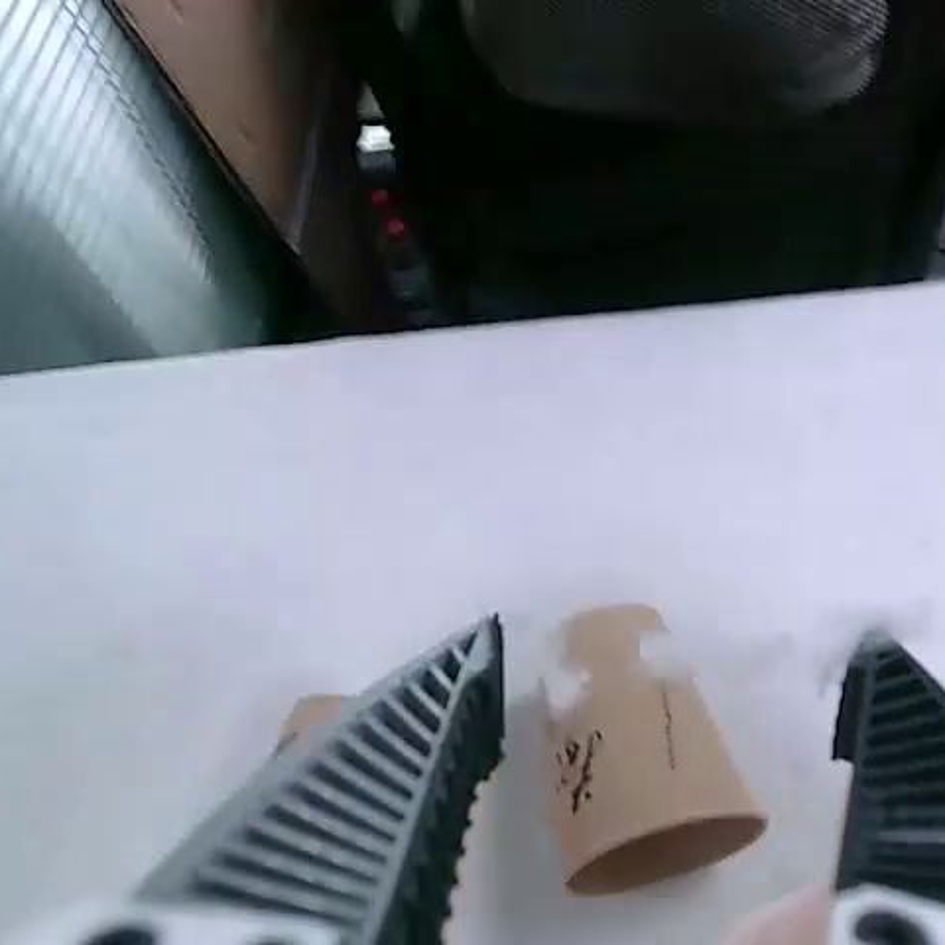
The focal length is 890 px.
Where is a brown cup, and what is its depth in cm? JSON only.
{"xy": [642, 778], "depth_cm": 27.0}
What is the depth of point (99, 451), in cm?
40.7
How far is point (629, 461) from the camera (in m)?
0.384
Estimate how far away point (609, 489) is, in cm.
38.0
